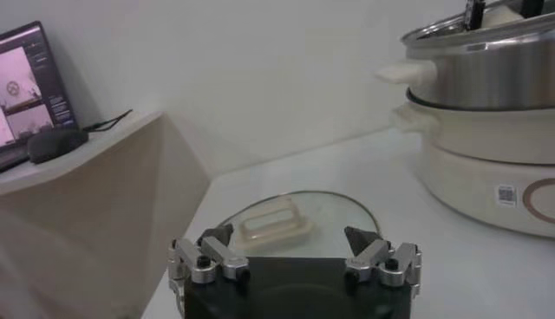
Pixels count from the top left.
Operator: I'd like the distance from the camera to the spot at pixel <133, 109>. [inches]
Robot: ~27.3 in
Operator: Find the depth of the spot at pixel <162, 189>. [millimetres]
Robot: ~774 mm
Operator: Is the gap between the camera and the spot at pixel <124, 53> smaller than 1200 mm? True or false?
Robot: true
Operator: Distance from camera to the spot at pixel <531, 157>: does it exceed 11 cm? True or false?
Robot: true
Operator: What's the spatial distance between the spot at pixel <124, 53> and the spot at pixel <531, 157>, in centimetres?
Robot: ~74.1 cm
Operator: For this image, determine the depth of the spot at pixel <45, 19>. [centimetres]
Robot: ~62.9 cm
